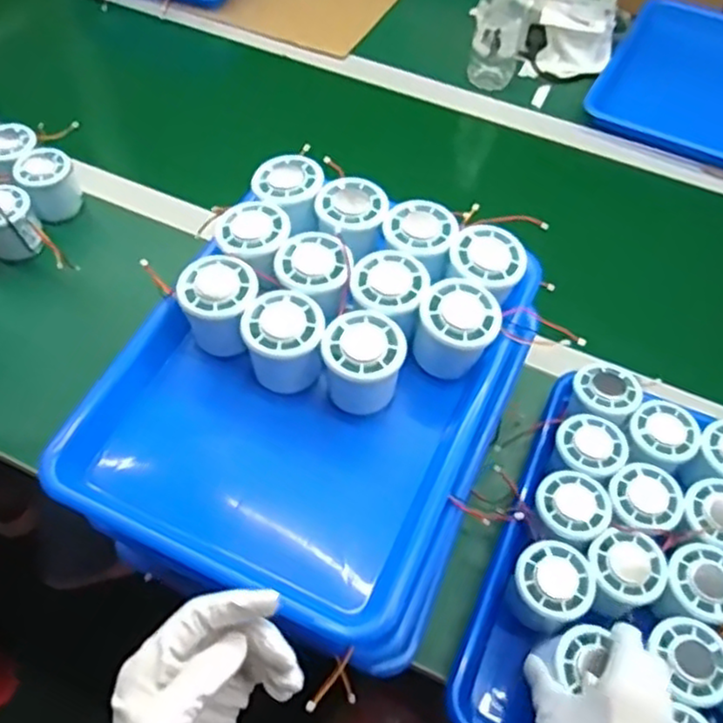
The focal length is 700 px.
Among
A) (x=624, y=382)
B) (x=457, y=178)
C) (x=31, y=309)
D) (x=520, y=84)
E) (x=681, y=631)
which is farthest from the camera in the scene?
(x=457, y=178)

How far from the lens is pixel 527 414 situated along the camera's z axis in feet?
2.175

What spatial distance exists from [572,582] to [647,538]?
70 millimetres

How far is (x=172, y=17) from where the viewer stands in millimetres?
1016

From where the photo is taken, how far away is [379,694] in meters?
0.607

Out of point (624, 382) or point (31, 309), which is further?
point (31, 309)

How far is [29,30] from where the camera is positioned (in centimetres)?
117.0

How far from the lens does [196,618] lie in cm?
35.6

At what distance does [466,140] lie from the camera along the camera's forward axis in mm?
1057

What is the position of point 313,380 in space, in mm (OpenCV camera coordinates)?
(-36, 14, 528)

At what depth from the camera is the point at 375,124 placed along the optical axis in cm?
111.7

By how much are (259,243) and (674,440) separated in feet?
1.221

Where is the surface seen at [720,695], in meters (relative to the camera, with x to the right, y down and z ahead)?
(0.242, 0.225, 0.472)

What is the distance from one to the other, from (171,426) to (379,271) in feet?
0.621

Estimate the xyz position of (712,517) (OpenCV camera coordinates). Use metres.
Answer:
(0.272, 0.121, 0.544)

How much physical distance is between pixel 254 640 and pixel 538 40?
35.04 inches

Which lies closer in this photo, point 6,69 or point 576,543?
point 576,543

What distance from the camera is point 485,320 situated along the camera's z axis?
494mm

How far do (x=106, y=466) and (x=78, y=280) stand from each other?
35.2cm

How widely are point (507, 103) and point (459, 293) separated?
521 millimetres

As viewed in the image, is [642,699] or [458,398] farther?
[458,398]

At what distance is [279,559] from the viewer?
464 millimetres

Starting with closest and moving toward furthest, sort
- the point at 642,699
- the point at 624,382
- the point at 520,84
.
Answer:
the point at 642,699
the point at 624,382
the point at 520,84
